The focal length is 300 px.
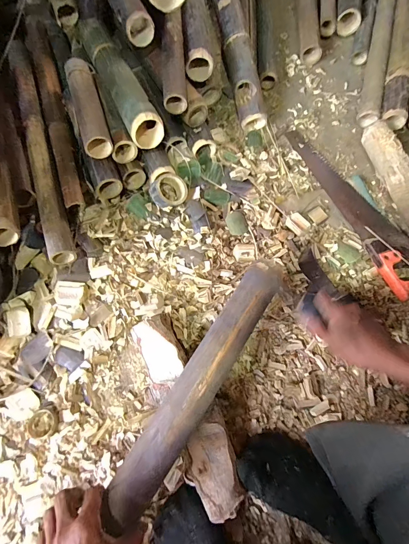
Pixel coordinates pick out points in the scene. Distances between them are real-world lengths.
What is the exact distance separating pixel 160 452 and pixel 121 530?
95mm

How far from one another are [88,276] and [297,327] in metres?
0.44

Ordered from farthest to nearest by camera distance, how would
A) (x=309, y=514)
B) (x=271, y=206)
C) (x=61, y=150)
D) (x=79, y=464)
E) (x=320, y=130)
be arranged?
(x=320, y=130)
(x=271, y=206)
(x=61, y=150)
(x=79, y=464)
(x=309, y=514)

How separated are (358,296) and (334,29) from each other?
2.660 ft

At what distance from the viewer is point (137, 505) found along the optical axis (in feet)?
1.32

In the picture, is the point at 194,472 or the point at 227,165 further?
the point at 227,165

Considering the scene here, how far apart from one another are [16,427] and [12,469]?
0.209 feet

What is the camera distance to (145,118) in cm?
57.8

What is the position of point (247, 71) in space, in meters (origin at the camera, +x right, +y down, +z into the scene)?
(0.108, -0.505, 0.761)

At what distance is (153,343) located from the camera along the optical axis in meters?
0.54

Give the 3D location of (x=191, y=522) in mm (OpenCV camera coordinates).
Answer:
(-21, 387, 466)

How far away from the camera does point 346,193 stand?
2.361ft

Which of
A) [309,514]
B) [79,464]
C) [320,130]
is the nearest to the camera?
[309,514]

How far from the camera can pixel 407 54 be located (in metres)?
0.77

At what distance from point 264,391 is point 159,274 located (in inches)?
12.25

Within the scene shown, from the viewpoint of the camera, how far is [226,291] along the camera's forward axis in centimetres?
62.5

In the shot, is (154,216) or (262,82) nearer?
(154,216)

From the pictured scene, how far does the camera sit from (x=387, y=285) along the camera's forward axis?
2.059ft

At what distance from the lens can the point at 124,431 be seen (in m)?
0.54

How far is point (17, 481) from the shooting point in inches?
19.71

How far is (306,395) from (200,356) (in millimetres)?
227

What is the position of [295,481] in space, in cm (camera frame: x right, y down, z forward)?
(14.2, 32.9, 47.2)
